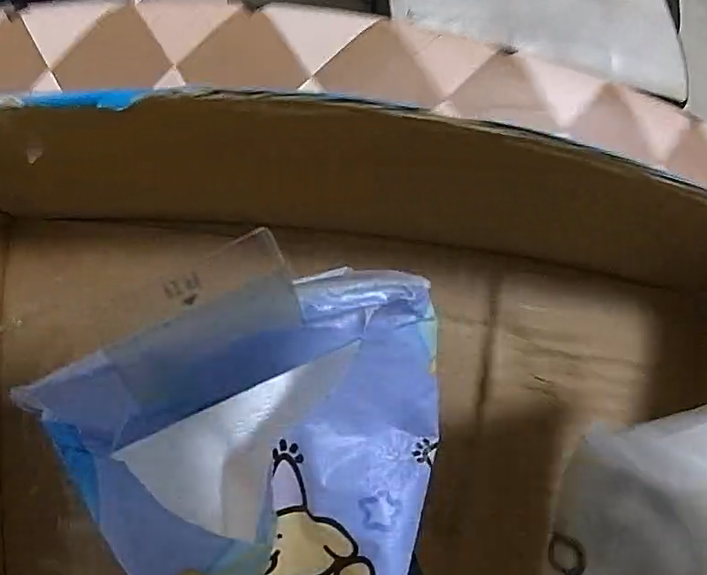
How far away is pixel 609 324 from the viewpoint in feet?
0.763

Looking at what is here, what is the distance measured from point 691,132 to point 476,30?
39.6 centimetres

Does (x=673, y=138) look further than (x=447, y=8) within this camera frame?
No

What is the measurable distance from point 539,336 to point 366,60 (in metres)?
0.146

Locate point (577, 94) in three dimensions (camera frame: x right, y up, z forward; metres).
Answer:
(0.121, 0.108, 0.271)

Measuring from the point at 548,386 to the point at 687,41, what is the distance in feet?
4.866

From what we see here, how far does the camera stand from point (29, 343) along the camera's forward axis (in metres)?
0.189

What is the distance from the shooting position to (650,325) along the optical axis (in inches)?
9.35

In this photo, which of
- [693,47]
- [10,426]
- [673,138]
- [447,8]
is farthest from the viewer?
[693,47]

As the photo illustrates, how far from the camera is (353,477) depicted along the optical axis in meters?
0.086

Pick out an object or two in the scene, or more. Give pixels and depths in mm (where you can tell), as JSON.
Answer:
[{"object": "white pack", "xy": [705, 509]}, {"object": "open cardboard box", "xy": [377, 200]}, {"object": "blue tissue pack", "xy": [277, 473], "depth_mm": 84}]

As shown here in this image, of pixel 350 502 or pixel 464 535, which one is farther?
pixel 464 535

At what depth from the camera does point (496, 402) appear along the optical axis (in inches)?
8.60

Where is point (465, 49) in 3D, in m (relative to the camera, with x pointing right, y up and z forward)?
(0.059, 0.123, 0.261)

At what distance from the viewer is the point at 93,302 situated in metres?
0.195

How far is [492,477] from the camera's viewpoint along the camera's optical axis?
21.6cm

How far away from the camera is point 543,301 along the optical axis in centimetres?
22.7
